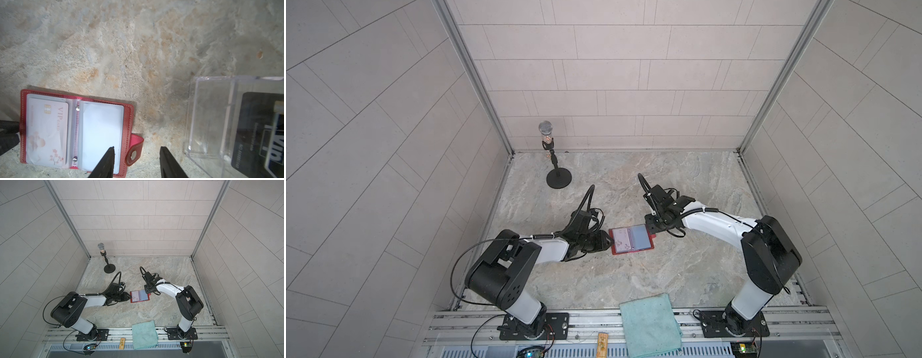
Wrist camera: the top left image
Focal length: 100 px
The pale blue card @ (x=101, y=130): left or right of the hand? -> left
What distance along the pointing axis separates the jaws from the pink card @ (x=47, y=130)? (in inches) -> approximately 1.9 inches
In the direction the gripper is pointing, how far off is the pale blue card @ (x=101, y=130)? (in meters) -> approximately 0.048 meters
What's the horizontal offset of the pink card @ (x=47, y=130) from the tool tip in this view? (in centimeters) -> 12.8 centimeters to the left
